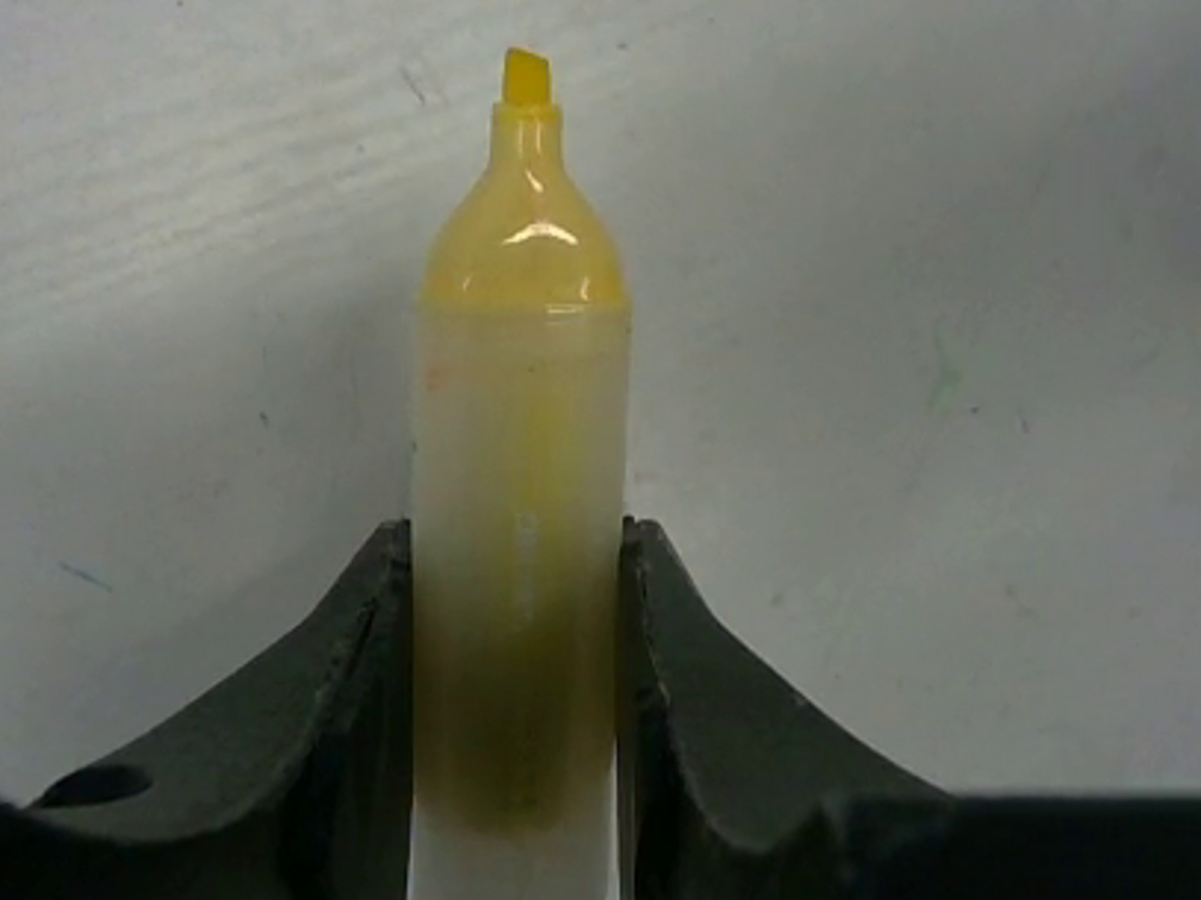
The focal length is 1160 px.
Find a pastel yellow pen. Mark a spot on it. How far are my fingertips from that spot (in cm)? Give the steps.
Where the fingertips would meet: pixel (542, 548), depth ≈ 14.8 cm
Pastel yellow pen: pixel (523, 317), depth ≈ 12.0 cm
Forward = object depth − fingertip depth = 12.0 − 14.8 = -2.8 cm
Right of the fingertips ≈ 0.0 cm
Down from the fingertips ≈ -2.9 cm
Distance = √(forward² + right² + down²) = √((-2.8)² + 0.0² + (-2.9)²) = 4.0 cm
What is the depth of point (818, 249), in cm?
18.6
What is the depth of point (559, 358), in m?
0.121
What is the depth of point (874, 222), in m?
0.189
